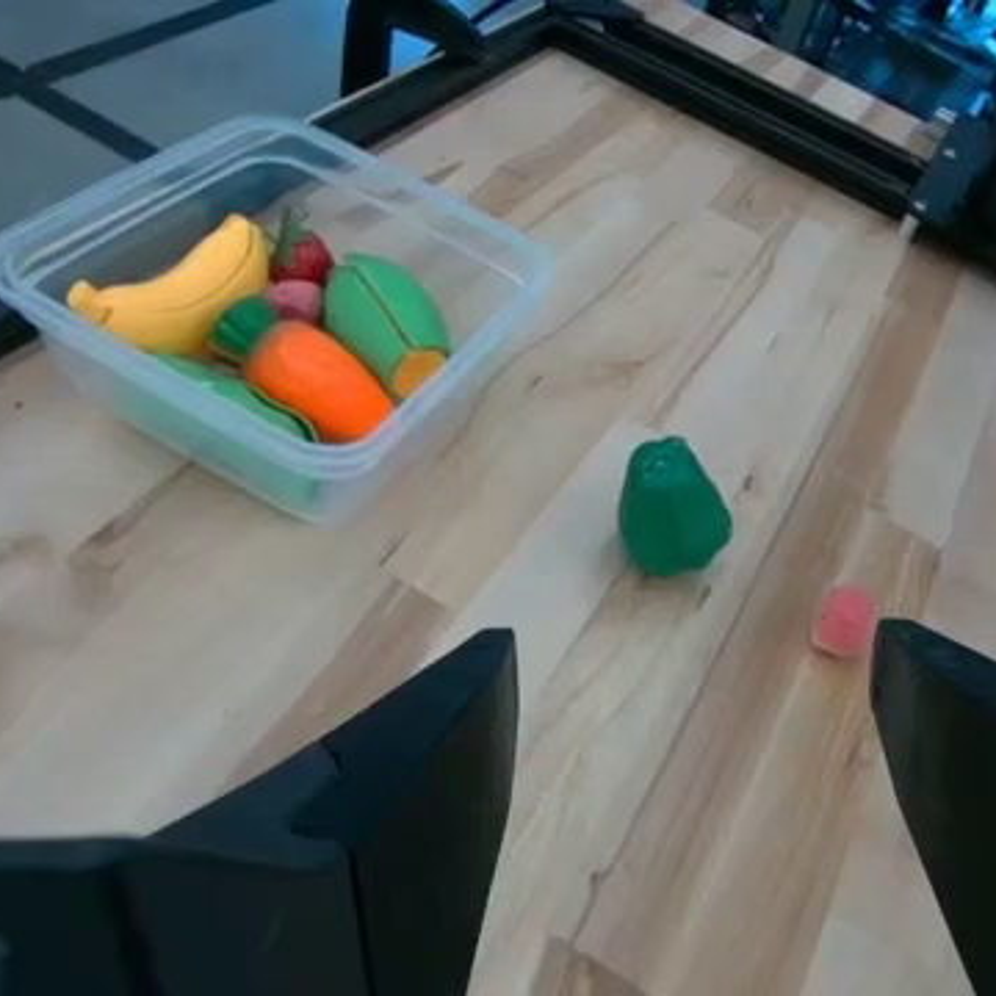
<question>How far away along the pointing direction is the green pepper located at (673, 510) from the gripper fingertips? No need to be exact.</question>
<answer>25cm</answer>
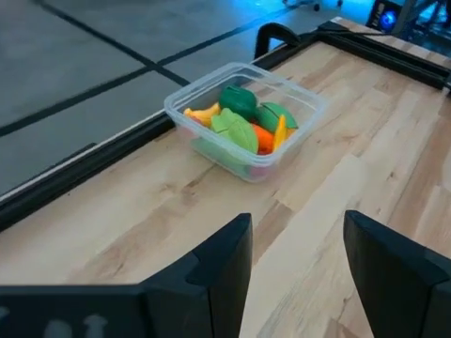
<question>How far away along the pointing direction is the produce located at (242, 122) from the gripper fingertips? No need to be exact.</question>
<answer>29cm</answer>
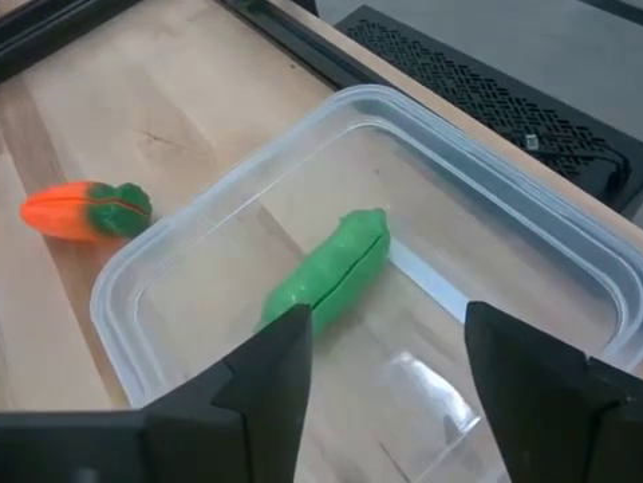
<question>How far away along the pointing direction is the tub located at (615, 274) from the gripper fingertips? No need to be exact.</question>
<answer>5cm</answer>
